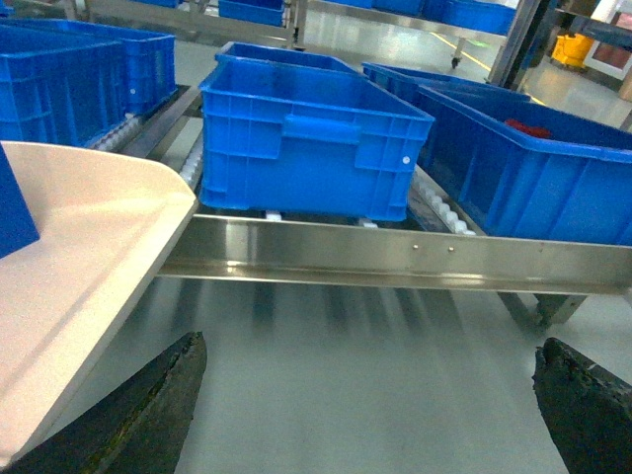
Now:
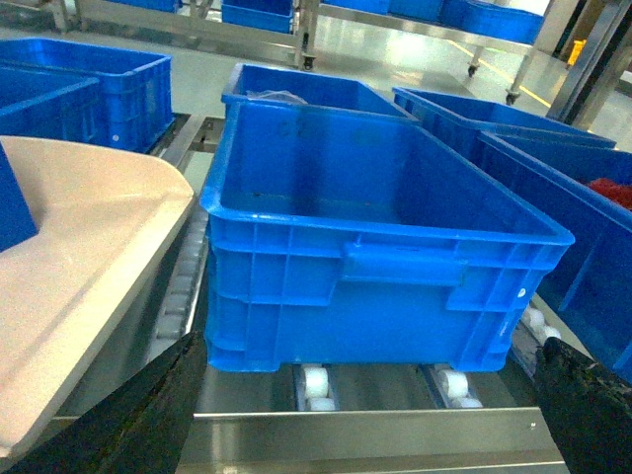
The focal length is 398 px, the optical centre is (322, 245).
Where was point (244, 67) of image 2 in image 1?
[234, 44]
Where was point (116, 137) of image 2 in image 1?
[133, 91]
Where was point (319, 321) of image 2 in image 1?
[273, 172]
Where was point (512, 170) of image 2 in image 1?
[438, 111]
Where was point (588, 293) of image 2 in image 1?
[478, 186]
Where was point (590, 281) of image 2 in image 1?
[479, 177]
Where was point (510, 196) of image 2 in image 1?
[408, 106]
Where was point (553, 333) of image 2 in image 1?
[449, 210]
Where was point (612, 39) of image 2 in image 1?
[538, 19]
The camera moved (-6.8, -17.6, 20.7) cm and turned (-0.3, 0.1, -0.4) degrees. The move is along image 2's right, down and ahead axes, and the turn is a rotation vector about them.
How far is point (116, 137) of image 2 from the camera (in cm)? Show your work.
Same point in image 1: (133, 91)
Lens distortion: small
With the camera's turn undone = (133, 91) rotated by (0.3, -0.1, 0.4) degrees = (133, 87)
Shift in y = 87 − 137 = -50 px
Pixels from centre = 87 − 245 = -158 px
Depth = (focal length × move down − pixels from centre × move ahead) / shift = (398 × (-17.6) − (-158) × 20.7) / (-50) = (-7004.8 − (-3270.6)) / (-50) = -3734.2 / (-50) = 74.7 cm
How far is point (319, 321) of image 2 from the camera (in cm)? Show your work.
Same point in image 1: (273, 172)
Lens distortion: small
With the camera's turn undone = (273, 172) rotated by (0.3, -0.1, 0.4) degrees = (273, 169)
Shift in y = 169 − 321 = -152 px
Pixels from centre = 169 − 245 = -76 px
Depth = (focal length × move down − pixels from centre × move ahead) / shift = (398 × (-17.6) − (-76) × 20.7) / (-152) = (-7004.8 − (-1573.2)) / (-152) = -5431.6 / (-152) = 35.7 cm
